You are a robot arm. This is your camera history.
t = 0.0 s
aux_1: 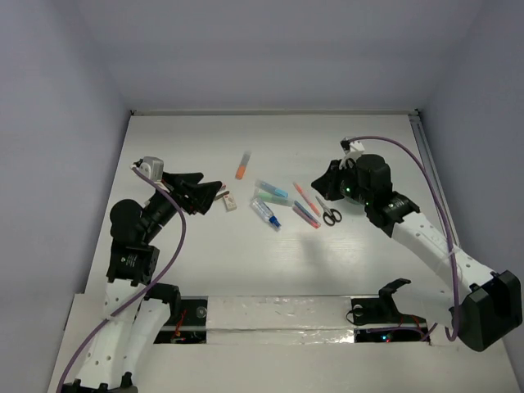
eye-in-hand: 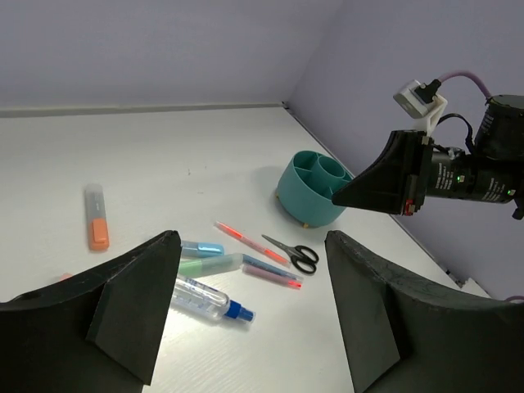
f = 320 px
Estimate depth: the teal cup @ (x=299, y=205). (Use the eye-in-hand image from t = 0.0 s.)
Approx. 24.4 inches
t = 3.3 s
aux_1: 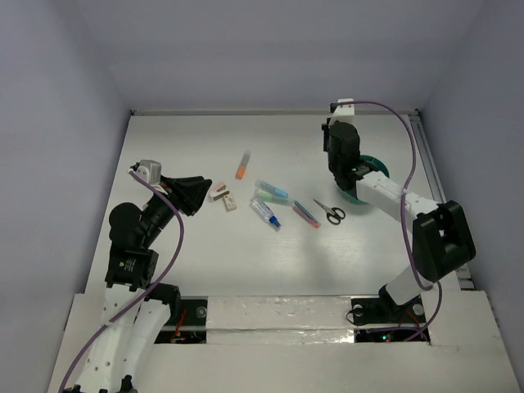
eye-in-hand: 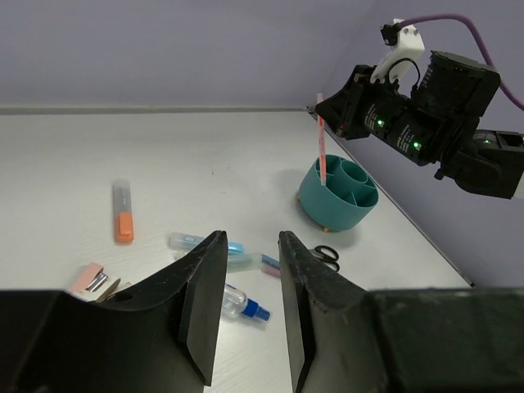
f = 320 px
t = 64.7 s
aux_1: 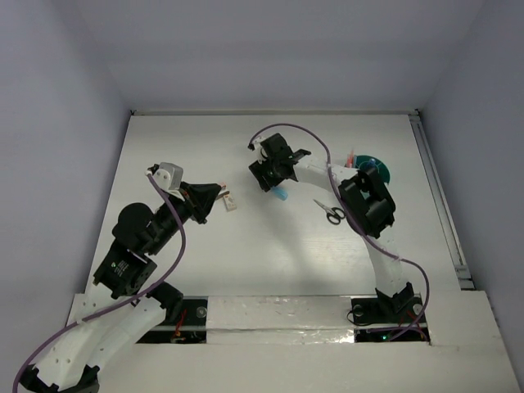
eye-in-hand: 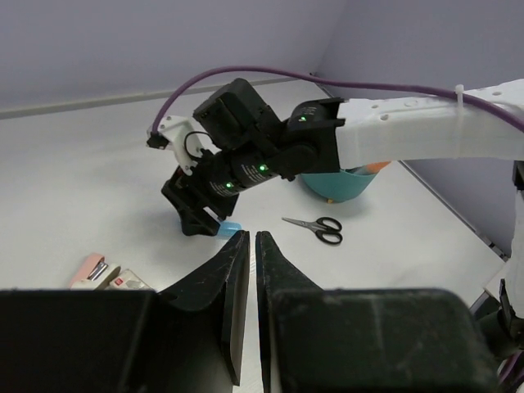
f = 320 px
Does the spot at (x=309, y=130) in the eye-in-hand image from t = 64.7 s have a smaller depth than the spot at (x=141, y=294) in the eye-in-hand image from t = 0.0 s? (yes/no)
No
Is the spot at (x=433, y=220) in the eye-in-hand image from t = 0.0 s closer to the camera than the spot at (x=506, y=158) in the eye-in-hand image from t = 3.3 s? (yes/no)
No
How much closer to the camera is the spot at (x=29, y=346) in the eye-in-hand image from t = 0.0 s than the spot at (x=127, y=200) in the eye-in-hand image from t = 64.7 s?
17.9 inches
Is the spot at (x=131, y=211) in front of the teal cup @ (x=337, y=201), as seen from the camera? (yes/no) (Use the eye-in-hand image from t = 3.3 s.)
Yes
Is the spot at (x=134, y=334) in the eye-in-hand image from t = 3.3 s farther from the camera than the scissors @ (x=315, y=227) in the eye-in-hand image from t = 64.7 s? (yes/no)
No
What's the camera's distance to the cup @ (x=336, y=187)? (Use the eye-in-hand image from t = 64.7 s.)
Approx. 23.7 inches
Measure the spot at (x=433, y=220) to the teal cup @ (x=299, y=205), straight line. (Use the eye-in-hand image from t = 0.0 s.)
Approx. 16.6 inches
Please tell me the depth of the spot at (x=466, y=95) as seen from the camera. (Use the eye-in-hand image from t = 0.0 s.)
Approx. 27.9 inches
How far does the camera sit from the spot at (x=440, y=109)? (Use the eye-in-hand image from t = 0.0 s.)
Approx. 14.2 inches
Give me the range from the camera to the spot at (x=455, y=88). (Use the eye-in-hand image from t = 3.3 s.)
Approx. 12.9 inches
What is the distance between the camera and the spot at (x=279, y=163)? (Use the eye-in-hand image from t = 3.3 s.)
Approx. 29.6 inches
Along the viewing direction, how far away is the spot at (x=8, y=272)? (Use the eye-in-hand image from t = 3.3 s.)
Approx. 14.6 inches
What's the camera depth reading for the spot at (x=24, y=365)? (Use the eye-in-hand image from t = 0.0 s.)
Approx. 2.3 inches
